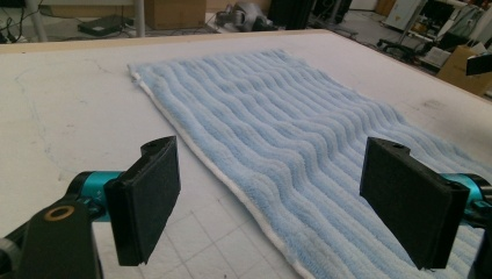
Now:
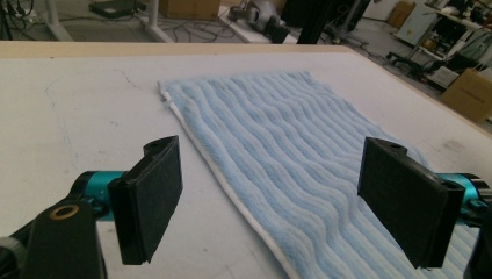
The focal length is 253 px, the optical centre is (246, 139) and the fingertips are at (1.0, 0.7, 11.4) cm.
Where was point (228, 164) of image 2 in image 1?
[195, 127]
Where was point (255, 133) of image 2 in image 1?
[225, 101]
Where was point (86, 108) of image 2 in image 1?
[56, 92]
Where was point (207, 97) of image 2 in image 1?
[177, 75]
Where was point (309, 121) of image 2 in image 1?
[281, 89]
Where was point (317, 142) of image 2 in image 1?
[288, 106]
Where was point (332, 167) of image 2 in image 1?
[302, 125]
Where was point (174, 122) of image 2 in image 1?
[144, 98]
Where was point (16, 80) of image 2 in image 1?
out of view
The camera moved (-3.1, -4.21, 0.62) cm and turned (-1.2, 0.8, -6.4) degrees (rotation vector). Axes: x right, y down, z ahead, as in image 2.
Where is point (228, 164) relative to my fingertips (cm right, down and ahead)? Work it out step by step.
Same point in image 1: (195, 127)
Lens distortion: small
With the camera's turn undone = (195, 127) rotated by (1.2, -0.8, 6.4) degrees = (193, 116)
Parallax in y = 116 - 164 = -48 px
Pixels from centre = 116 - 139 = -23 px
Depth = (focal length × move down - pixels from centre × move ahead) / parallax = (253 × (-4.21) - (-23) × 0.62) / (-48) = (-1065.13 - (-14.26)) / (-48) = -1050.87 / (-48) = 21.9 cm
Right of the camera = (x - centre x) × depth / focal length = (228 - 246) × 21.9 / 253 = -1.6 cm
Down from the camera = (y - centre y) × depth / focal length = (164 - 139) × 21.9 / 253 = 2.2 cm
From the fingertips = (right, down, depth) - fingertips = (-1.6, 2.2, 21.9) - (1.0, 0.7, 11.4) = (-2.6, 1.5, 10.5) cm
Between the fingers? no
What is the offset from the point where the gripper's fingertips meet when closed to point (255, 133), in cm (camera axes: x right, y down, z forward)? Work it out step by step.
Same point in image 1: (225, 101)
Lens distortion: small
With the camera's turn undone = (225, 101) rotated by (1.2, -0.8, 6.4) degrees = (226, 93)
Parallax in y = 93 - 133 = -40 px
Pixels from centre = 93 - 139 = -46 px
Depth = (focal length × move down - pixels from centre × move ahead) / parallax = (253 × (-4.21) - (-46) × 0.62) / (-40) = (-1065.13 - (-28.52)) / (-40) = -1036.61 / (-40) = 25.9 cm
Right of the camera = (x - centre x) × depth / focal length = (255 - 246) × 25.9 / 253 = 0.9 cm
Down from the camera = (y - centre y) × depth / focal length = (133 - 139) × 25.9 / 253 = -0.6 cm
From the fingertips = (right, down, depth) - fingertips = (0.9, -0.6, 25.9) - (1.0, 0.7, 11.4) = (-0.1, -1.3, 14.5) cm
Between the fingers? no
